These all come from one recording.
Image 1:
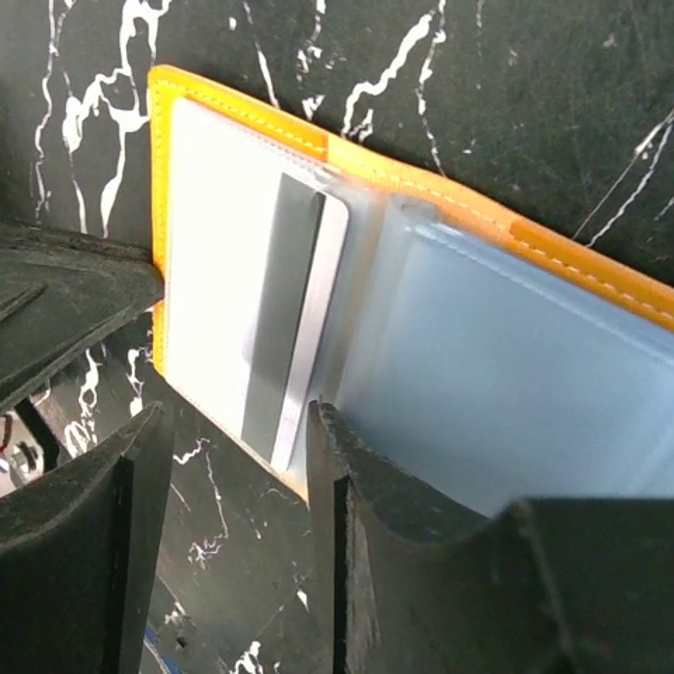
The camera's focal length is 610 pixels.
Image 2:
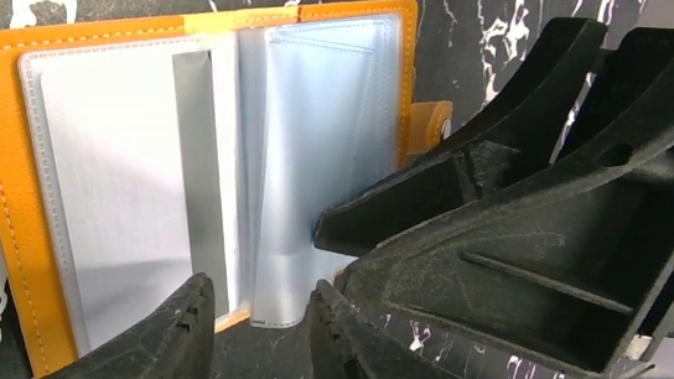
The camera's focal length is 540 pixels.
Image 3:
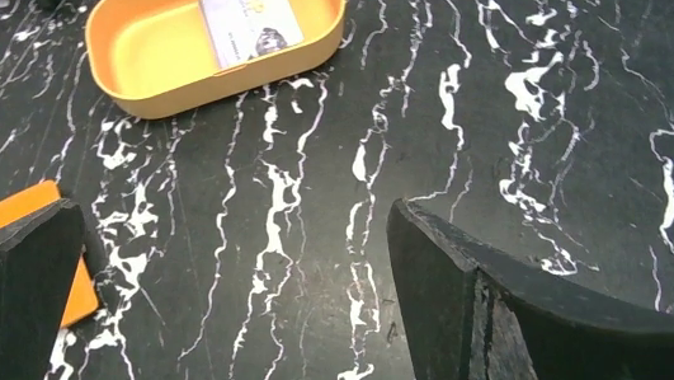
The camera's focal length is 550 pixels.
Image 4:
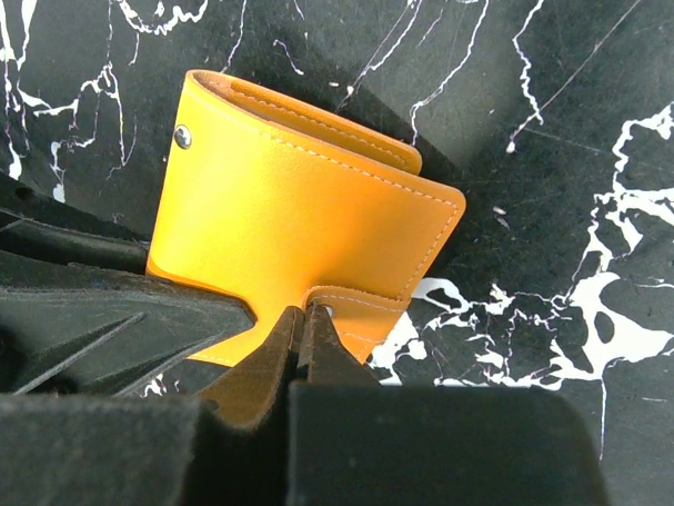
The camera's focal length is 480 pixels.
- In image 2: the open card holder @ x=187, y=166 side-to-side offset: 0.8 inches left
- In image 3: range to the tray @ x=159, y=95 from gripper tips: 9.9 inches
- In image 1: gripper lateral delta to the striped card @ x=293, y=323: 0.6 inches right
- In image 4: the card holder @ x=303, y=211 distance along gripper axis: 0.6 inches
